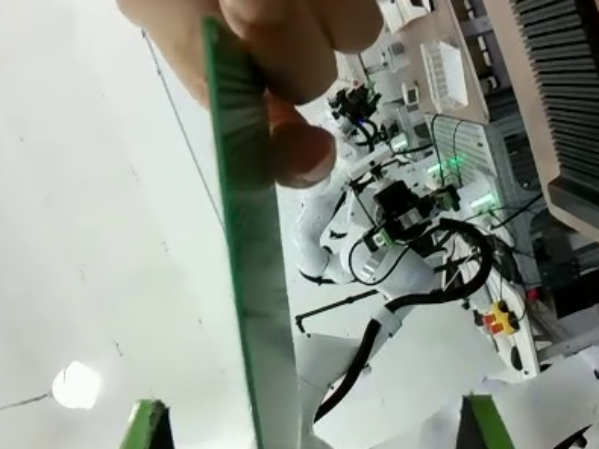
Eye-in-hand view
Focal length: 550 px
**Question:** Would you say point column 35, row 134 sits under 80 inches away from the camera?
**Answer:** No.

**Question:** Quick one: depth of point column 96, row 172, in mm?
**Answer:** Somewhere near 4770 millimeters.

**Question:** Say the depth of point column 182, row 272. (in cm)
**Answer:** 516.6 centimeters, roughly.

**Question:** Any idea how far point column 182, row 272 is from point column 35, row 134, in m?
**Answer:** Looks like 1.936 meters.

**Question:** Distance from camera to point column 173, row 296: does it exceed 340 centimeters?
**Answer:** Yes.

